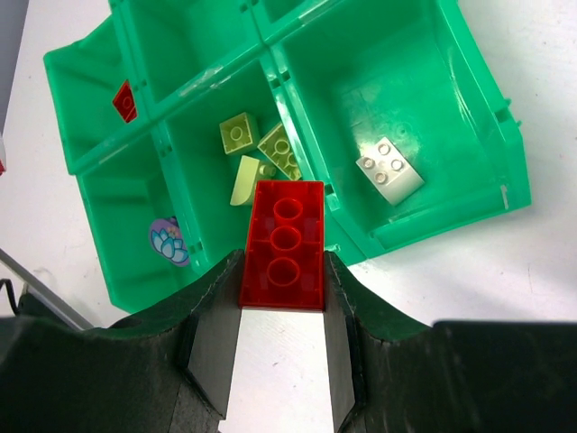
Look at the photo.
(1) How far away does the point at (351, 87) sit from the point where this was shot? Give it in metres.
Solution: 0.315 metres
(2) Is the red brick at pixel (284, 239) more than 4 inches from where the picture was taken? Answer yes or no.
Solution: yes
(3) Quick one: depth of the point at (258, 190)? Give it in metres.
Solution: 0.162 metres
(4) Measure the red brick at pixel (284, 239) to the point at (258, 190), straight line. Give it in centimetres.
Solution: 2.8 centimetres
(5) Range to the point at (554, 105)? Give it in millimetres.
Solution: 254 millimetres
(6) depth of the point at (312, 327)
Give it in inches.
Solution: 13.4 inches
